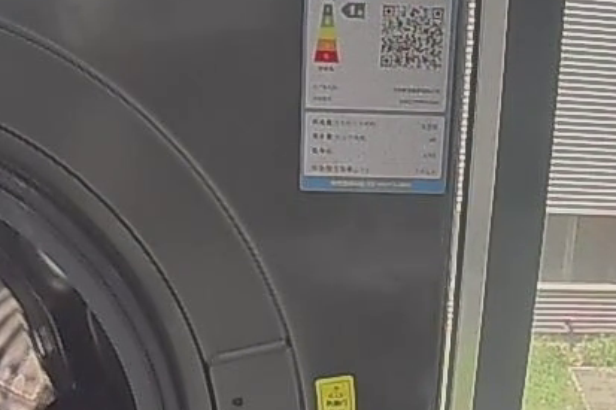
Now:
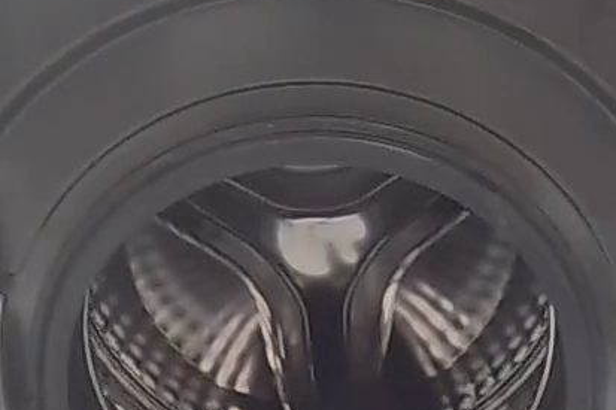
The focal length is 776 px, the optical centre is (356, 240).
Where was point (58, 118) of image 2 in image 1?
out of view
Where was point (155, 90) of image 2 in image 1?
out of view
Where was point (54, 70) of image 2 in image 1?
out of view
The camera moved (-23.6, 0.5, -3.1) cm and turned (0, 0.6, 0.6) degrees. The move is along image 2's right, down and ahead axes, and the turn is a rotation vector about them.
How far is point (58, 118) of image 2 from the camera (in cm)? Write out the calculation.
Match in image 1: out of view, so can't triangulate
Depth by eye ≈ 36.7 cm
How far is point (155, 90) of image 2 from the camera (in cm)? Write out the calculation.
Match in image 1: out of view, so can't triangulate
Depth by eye ≈ 36.6 cm
